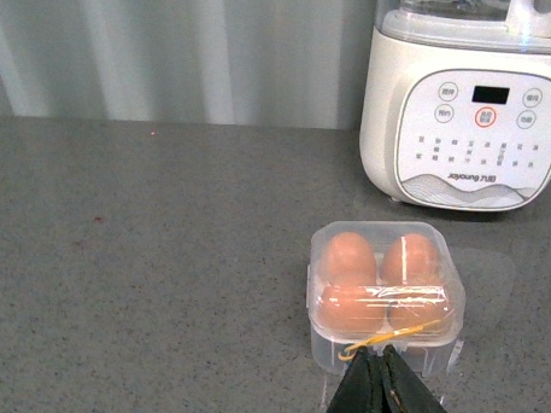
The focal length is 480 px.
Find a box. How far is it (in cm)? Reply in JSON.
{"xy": [382, 279], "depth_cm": 31.1}
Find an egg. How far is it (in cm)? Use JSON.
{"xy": [412, 259], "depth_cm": 33.2}
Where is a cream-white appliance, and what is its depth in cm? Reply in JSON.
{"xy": [479, 56], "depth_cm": 40.4}
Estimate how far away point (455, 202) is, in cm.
47.3
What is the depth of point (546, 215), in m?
0.523
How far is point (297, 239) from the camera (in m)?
0.456
